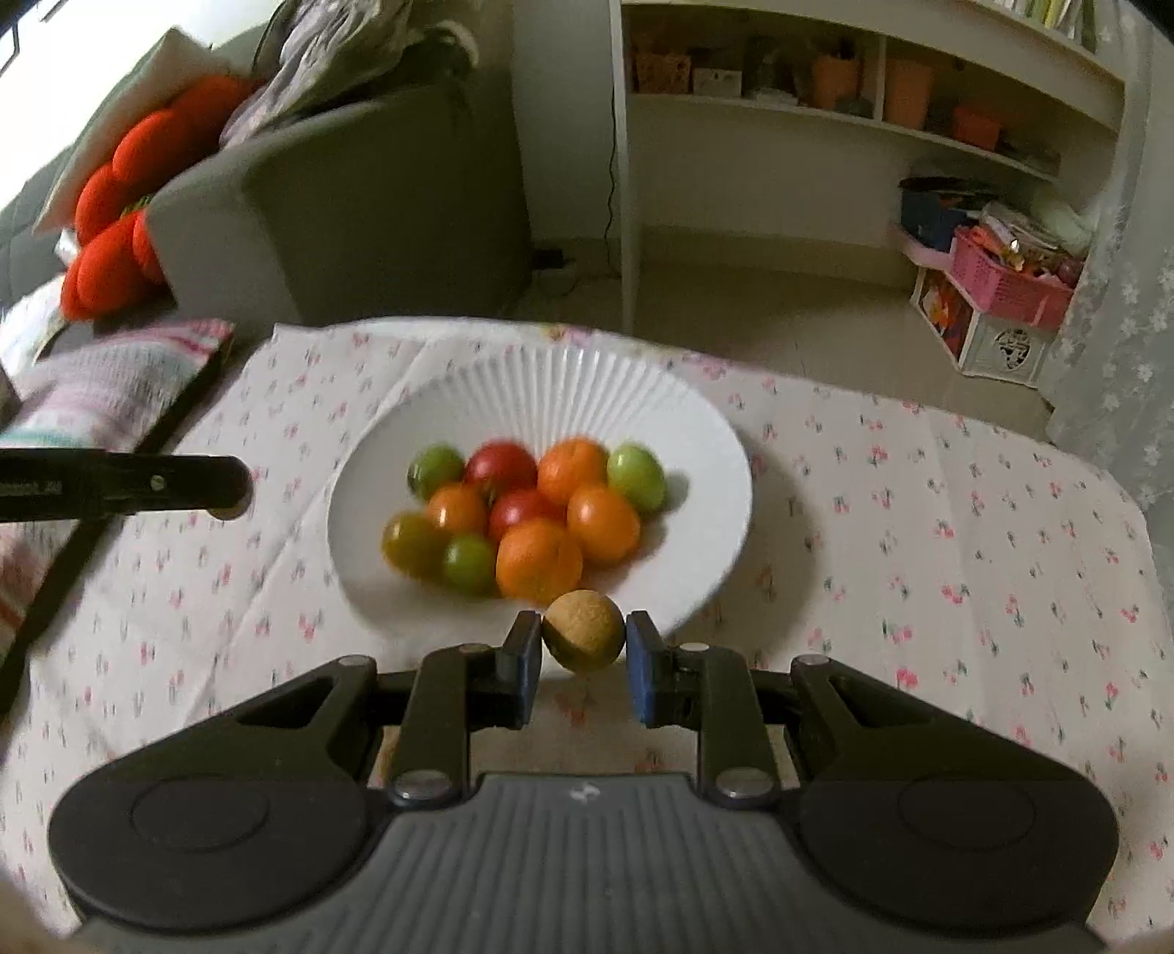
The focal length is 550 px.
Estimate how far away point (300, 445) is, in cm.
36.0
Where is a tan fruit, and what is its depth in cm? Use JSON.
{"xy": [580, 624], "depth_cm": 13.4}
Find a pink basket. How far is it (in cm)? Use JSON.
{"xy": [1004, 293], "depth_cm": 73.5}
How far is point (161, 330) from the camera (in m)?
0.428
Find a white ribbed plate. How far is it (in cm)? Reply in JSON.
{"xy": [532, 395], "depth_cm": 32.7}
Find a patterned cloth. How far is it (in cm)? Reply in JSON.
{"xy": [968, 564], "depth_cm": 25.3}
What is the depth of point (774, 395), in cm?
35.3
